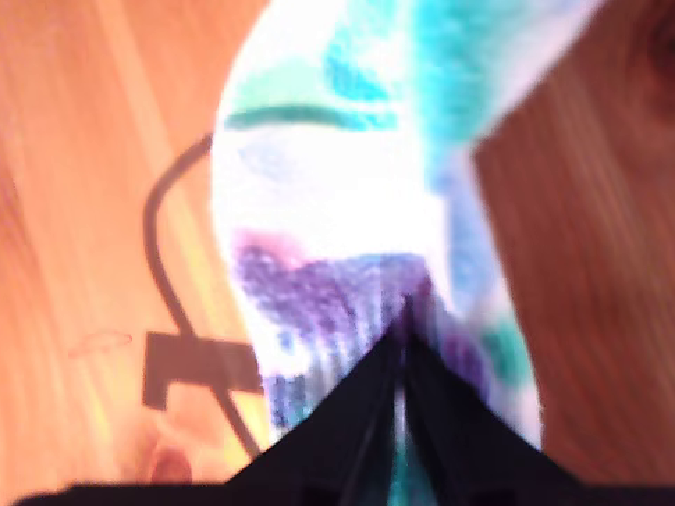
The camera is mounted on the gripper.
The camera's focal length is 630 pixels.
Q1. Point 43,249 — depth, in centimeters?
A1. 17.2 cm

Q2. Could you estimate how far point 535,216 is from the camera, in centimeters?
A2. 12.6 cm

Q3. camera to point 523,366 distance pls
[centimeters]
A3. 12.8 cm

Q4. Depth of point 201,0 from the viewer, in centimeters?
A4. 15.1 cm

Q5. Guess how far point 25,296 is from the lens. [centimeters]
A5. 17.5 cm

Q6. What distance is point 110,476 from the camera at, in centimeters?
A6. 16.8 cm

